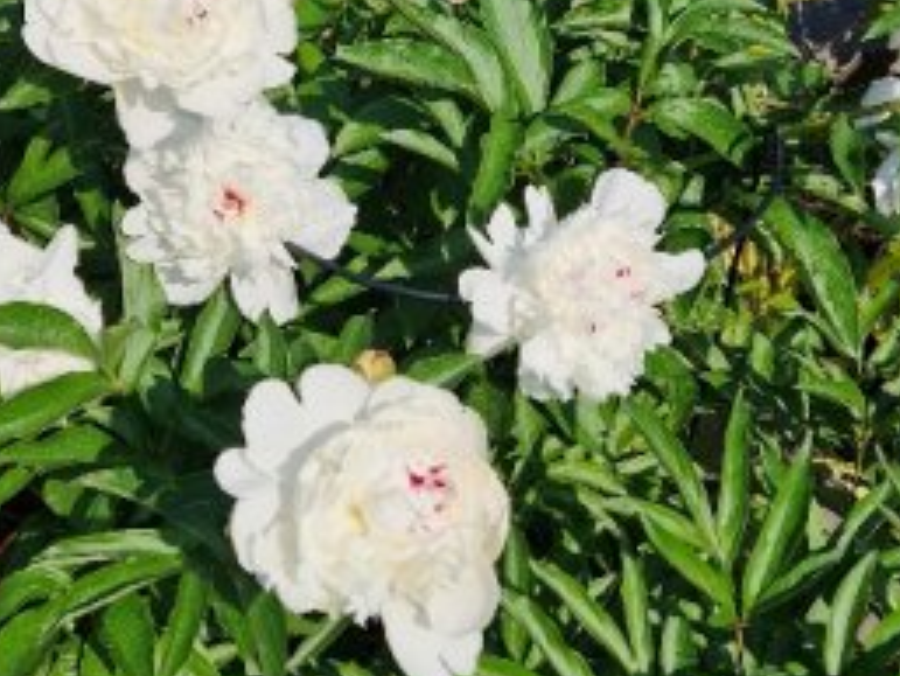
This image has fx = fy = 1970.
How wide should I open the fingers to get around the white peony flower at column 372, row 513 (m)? 0.17 m
